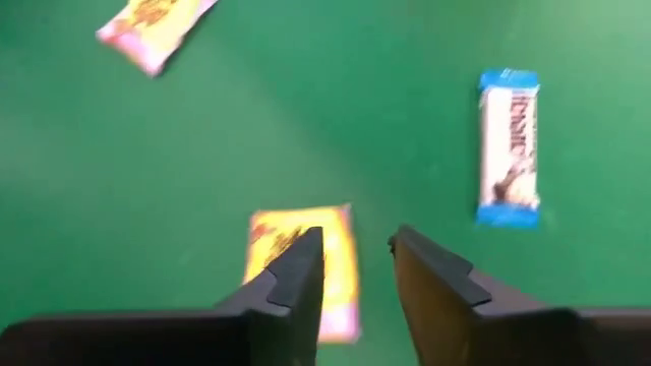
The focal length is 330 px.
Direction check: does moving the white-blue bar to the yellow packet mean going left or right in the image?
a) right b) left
b)
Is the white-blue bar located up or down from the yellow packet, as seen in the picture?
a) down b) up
b)
